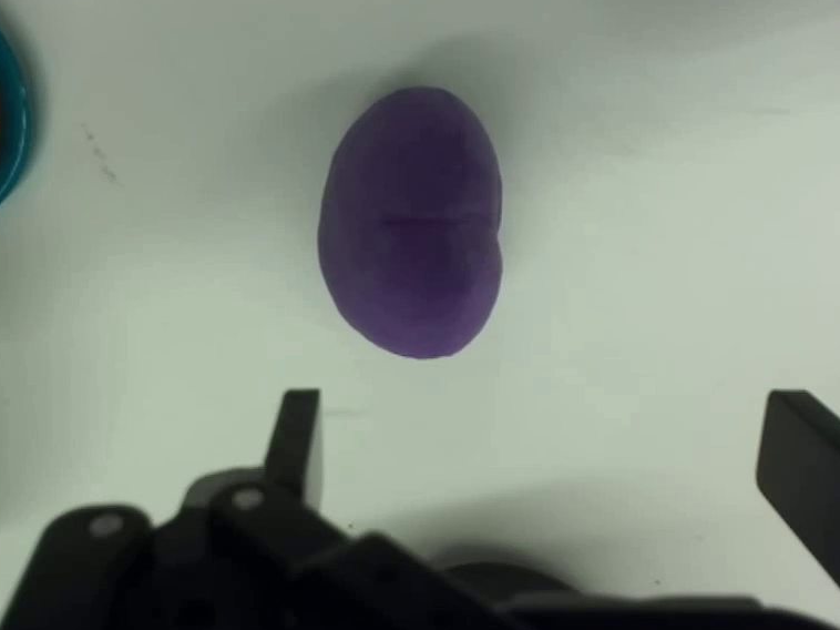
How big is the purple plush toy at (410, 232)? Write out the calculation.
Actual size ≈ 8.4 cm
Opposite edges: (410, 89), (410, 356)
Apparent size = 356 − 89 = 267 px
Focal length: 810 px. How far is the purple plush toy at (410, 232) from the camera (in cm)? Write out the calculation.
Depth = focal length × actual size ÷ apparent size = 810 × 8.4 ÷ 267 = 25.5 cm
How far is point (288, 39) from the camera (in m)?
0.295
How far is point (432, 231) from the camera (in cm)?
24.2
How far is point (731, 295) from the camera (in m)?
0.304
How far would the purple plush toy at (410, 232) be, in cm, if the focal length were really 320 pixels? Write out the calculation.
Depth = focal length × actual size ÷ apparent size = 320 × 8.4 ÷ 267 = 10.1 cm
